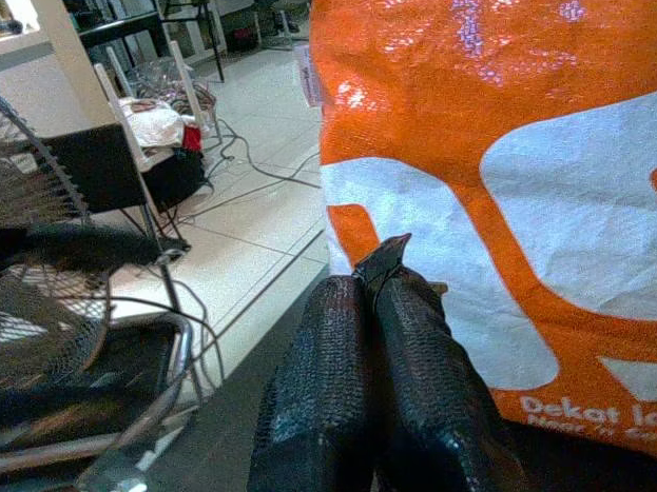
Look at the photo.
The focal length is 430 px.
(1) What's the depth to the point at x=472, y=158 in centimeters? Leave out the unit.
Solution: 22.0
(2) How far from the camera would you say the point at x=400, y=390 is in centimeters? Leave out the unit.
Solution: 6.2
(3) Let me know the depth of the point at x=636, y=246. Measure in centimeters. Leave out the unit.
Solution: 19.7
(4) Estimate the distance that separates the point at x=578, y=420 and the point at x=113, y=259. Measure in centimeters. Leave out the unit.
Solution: 30.1
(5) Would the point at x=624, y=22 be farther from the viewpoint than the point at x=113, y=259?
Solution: No.
